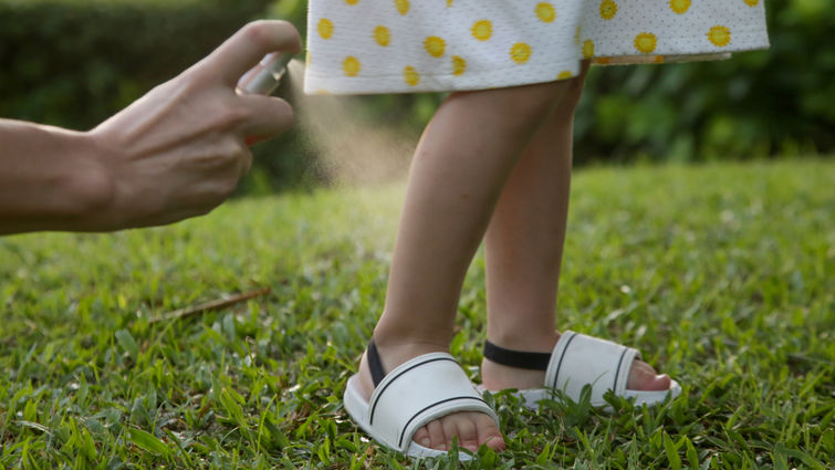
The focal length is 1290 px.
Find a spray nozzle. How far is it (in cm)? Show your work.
Location: (264, 74)
Edge pixels: (239, 92), (291, 54)
Size in the image = √((291 − 239)² + (92 − 54)²) = 64 px
True size ≈ 3.8 cm
Depth = focal length × true size / size in the image = 1290 × 3.8 / 64 = 76.6 cm
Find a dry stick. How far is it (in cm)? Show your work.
Location: (211, 305)
Edge pixels: (149, 322), (269, 290)
Size in the image = √((269 − 149)² + (322 − 290)²) = 124 px
True size ≈ 11.2 cm
Depth = focal length × true size / size in the image = 1290 × 11.2 / 124 = 116.5 cm
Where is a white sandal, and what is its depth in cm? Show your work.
Location: (580, 371)
Edge pixels: (484, 355), (679, 386)
Size in the image = √((679 − 484)² + (386 − 355)²) = 197 px
True size ≈ 14.7 cm
Depth = focal length × true size / size in the image = 1290 × 14.7 / 197 = 96.3 cm
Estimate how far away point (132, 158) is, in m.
0.712
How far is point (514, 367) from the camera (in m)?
0.966
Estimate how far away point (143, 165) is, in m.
0.714
